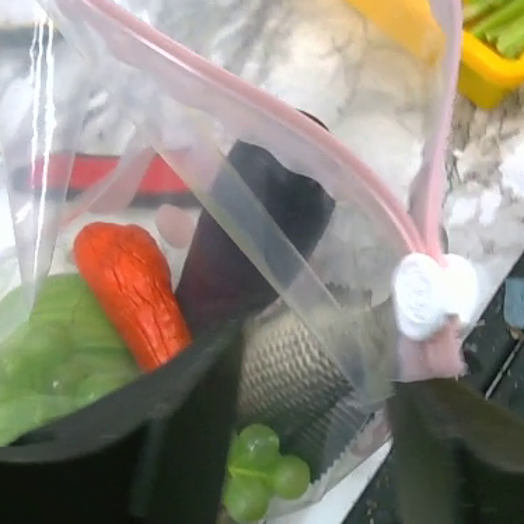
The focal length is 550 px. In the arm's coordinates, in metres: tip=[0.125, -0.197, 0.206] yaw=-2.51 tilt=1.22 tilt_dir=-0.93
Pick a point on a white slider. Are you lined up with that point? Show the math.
White slider: pixel (435, 293)
Where the gripper would land if lowered vertically: (330, 412)
Error right in the picture ≈ 0.028 m
Error up in the picture ≈ 0.001 m
Picture right, in the arm's axes = (cos(yaw), sin(yaw)) = (cos(-2.51), sin(-2.51)) = (-0.807, -0.590)
Picture up, in the arm's axes = (-sin(yaw), cos(yaw)) = (0.590, -0.807)
Move = error right · picture right + error up · picture up = 0.028 · (-0.807, -0.590) + 0.001 · (0.590, -0.807) = (-0.022, -0.017) m
Goal = tip + move = (0.125, -0.197) + (-0.022, -0.017) = (0.103, -0.214) m
Distance to move = √((-0.022)² + (-0.017)²) = 0.028 m
Lined up (within 0.02 m)? 0.028 ≥ 0.02, so no
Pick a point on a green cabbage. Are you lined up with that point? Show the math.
Green cabbage: pixel (28, 359)
Where the gripper would land if lowered vertically: (330, 412)
Error right in the picture ≈ -0.133 m
Error up in the picture ≈ 0.014 m
Picture right, in the arm's axes = (cos(yaw), sin(yaw)) = (cos(-2.51), sin(-2.51)) = (-0.807, -0.590)
Picture up, in the arm's axes = (-sin(yaw), cos(yaw)) = (0.590, -0.807)
Move = error right · picture right + error up · picture up = -0.133 · (-0.807, -0.590) + 0.014 · (0.590, -0.807) = (0.116, 0.067) m
Goal = tip + move = (0.125, -0.197) + (0.116, 0.067) = (0.241, -0.130) m
Distance to move = √(0.116² + 0.067²) = 0.134 m
Lined up (within 0.02 m)? 0.134 ≥ 0.02, so no
